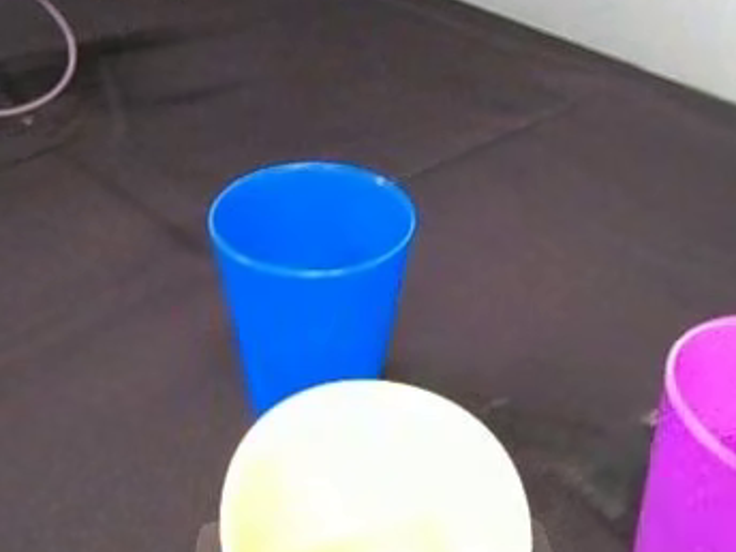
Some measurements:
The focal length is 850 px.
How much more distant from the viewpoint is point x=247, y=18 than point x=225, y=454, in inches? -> 13.2
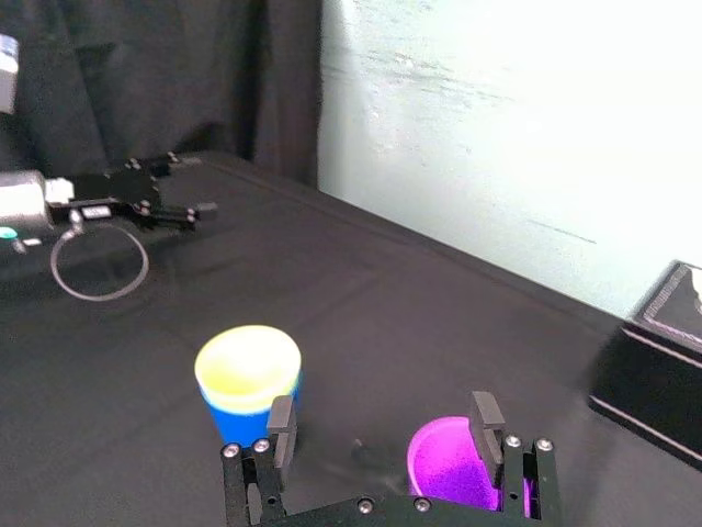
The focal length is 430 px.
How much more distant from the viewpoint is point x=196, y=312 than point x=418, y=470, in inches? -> 8.5
